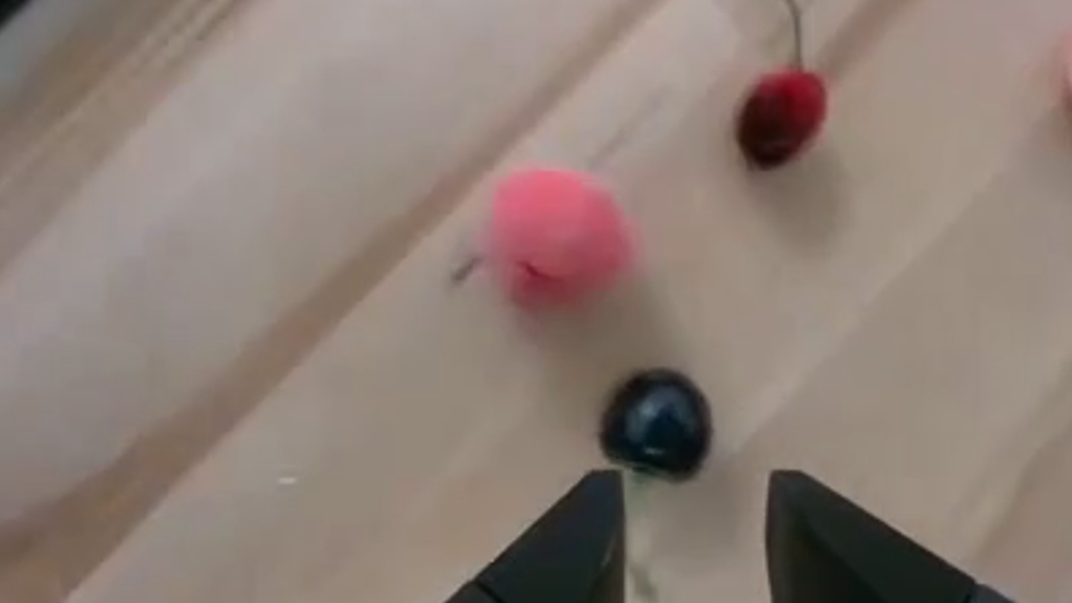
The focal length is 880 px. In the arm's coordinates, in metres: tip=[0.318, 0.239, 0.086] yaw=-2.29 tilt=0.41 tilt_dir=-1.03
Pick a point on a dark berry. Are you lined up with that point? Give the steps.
Dark berry: at (658, 422)
Going straight down, the gripper lands at: (621, 462)
Error right in the picture ~ 0.006 m
Error up in the picture ~ 0.010 m
Picture right, in the arm's axes = (cos(yaw), sin(yaw)) = (cos(-2.29), sin(-2.29)) = (-0.659, -0.752)
Picture up, in the arm's axes = (-sin(yaw), cos(yaw)) = (0.752, -0.659)
Move = error right * picture right + error up * picture up = 0.006 * (-0.659, -0.752) + 0.010 * (0.752, -0.659) = (0.004, -0.011) m
Goal = tip + move = (0.318, 0.239) + (0.004, -0.011) = (0.322, 0.228) m
Distance to move = sqrt(0.004**2 + (-0.011)**2) = 0.012 m
Lined up (within 0.02 m)? 0.012 < 0.02, so yes
